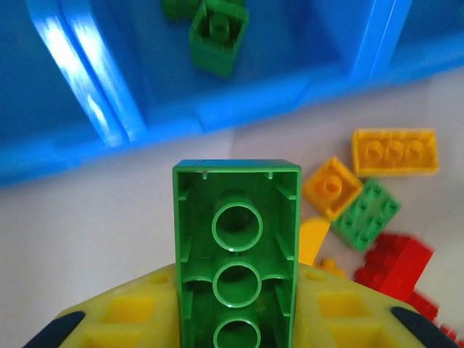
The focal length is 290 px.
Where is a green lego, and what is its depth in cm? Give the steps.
Location: (220, 23)
Edge pixels: (191, 28), (241, 43)
Apparent span = sqrt((241 - 191)^2 + (43 - 28)^2) = 52 px
Real span: about 3.4 cm
Depth = focal length * real span / apparent span = 290 * 3.4 / 52 = 19.0 cm
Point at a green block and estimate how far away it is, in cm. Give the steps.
Location: (225, 309)
Edge pixels: (175, 254), (297, 254)
Apparent span = 297 - 175 = 122 px
Real span: about 3.2 cm
Depth = focal length * real span / apparent span = 290 * 3.2 / 122 = 7.6 cm
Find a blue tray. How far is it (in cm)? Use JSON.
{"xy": [114, 85], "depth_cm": 13.7}
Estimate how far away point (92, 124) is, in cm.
15.9
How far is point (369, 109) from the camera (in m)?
0.24
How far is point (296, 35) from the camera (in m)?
0.23
